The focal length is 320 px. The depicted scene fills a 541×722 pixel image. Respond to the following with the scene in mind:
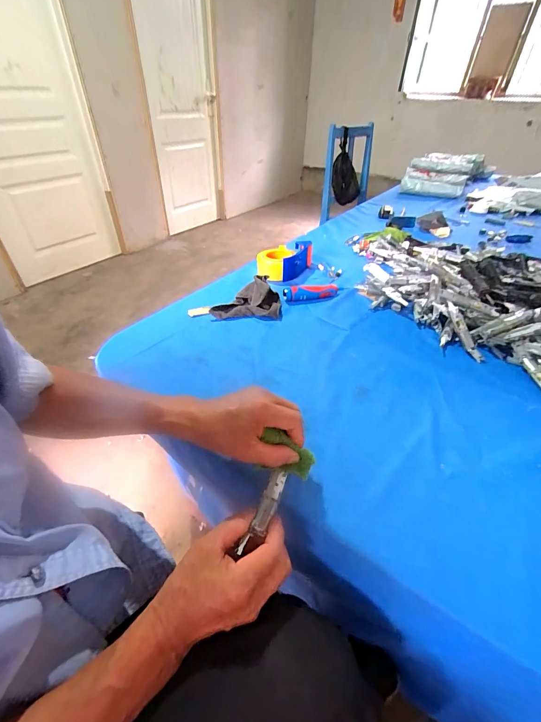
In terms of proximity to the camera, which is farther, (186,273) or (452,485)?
(186,273)

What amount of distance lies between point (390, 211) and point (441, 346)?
0.813m

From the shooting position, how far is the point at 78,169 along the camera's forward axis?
208.0 cm

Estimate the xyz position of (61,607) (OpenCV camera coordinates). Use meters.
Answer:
(-0.198, 0.233, 0.294)

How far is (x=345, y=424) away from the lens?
470 mm

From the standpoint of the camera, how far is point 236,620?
289mm

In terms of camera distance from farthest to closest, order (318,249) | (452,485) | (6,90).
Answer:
(6,90) > (318,249) > (452,485)

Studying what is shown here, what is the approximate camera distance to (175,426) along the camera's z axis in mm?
351

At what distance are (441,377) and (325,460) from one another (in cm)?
26.8

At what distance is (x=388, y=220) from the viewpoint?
3.829 ft

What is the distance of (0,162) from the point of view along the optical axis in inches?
66.80

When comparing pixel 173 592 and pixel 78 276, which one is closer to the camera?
pixel 173 592

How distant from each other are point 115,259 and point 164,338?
6.893 ft

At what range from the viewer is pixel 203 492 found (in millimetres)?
684

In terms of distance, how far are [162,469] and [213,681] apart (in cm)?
94.8

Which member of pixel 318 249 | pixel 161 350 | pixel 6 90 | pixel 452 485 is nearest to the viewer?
pixel 452 485

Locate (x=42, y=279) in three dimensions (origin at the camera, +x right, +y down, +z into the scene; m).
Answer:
(-1.456, -0.516, 2.000)

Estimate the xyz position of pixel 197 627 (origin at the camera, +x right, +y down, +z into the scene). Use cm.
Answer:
(-6.6, 23.9, 28.3)

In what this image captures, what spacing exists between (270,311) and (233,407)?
36.8cm

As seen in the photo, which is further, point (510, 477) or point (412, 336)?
point (412, 336)

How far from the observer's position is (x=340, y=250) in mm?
966

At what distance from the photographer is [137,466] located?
1.128 meters

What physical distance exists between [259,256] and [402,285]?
36.0cm
